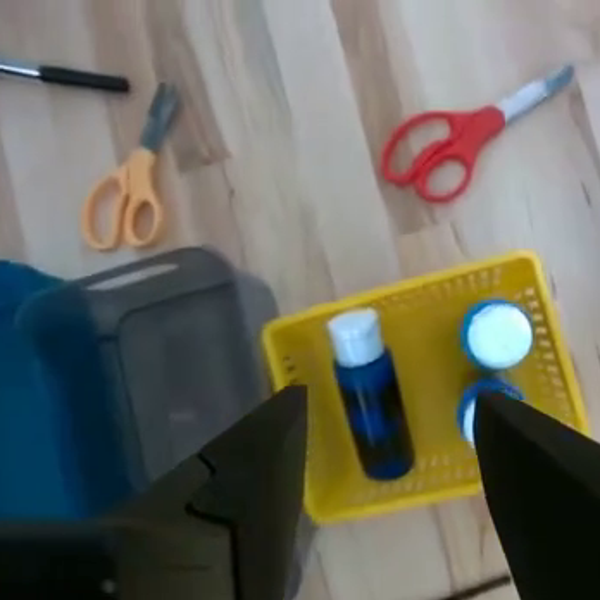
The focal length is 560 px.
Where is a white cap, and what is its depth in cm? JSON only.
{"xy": [352, 326], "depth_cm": 29.5}
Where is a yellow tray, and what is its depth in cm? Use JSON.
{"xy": [426, 488], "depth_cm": 29.9}
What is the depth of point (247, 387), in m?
0.375
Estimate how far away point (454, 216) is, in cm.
34.9
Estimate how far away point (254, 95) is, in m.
0.378
